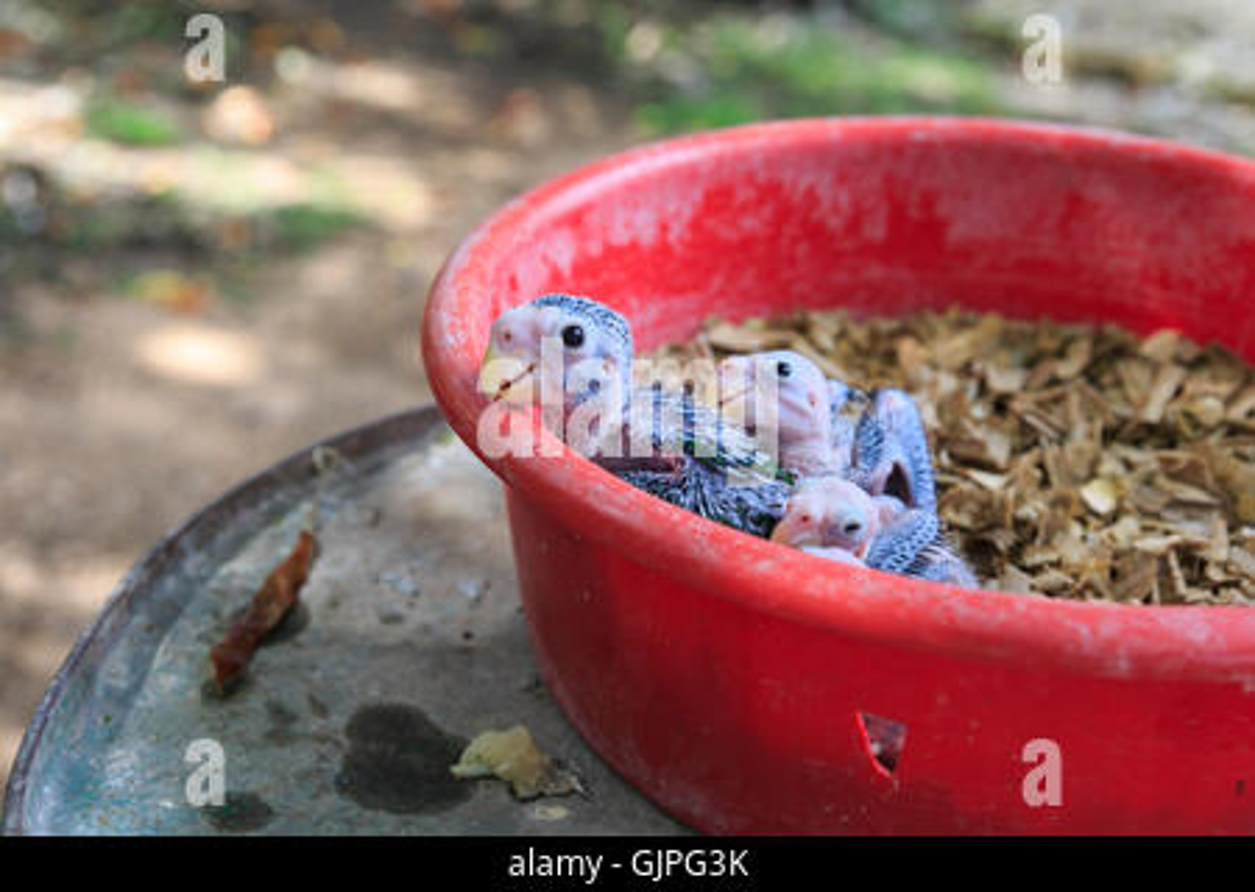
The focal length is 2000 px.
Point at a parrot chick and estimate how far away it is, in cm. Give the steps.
Location: (628, 413)
Edge pixels: (495, 321), (779, 517)
Apparent size = sqrt((779 - 495)**2 + (517 - 321)**2) = 345 px
Actual size ~ 9.0 cm
Distance = focal length * actual size / apparent size = 2000 * 9.0 / 345 = 52.2 cm
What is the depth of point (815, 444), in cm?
55.5
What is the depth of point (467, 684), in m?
0.585
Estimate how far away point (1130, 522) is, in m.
0.636
